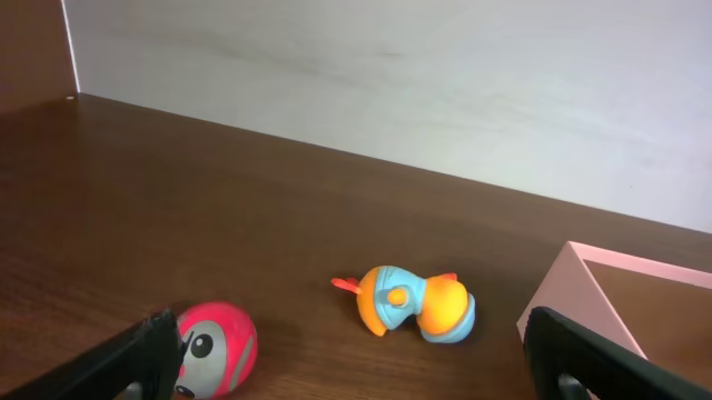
What's the depth to the red ball near <217, 347> (centimetres)? Round it.

21 cm

What's the depth to the duck toy near <412, 305> (centimetres)? Round it.

29 cm

What's the depth to the container near <579, 291> (centimetres)? Round it.

27 cm

